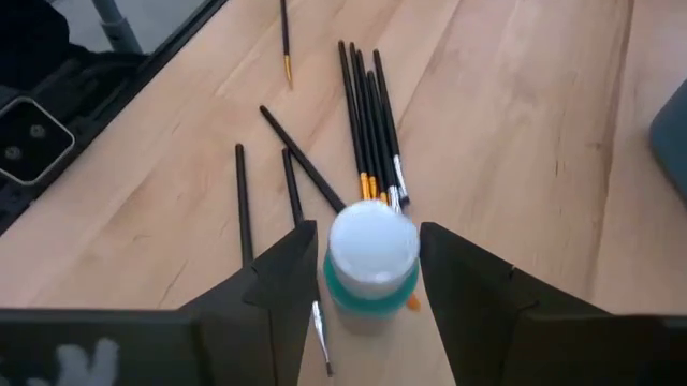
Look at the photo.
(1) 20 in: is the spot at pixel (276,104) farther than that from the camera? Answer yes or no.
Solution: No.
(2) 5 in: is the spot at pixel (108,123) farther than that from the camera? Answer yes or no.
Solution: Yes.
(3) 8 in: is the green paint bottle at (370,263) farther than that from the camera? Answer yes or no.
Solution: No.
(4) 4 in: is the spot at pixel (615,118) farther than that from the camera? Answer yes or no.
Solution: Yes.
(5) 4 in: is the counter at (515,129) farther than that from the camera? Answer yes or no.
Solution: Yes.
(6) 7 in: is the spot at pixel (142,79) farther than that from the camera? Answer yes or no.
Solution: Yes.
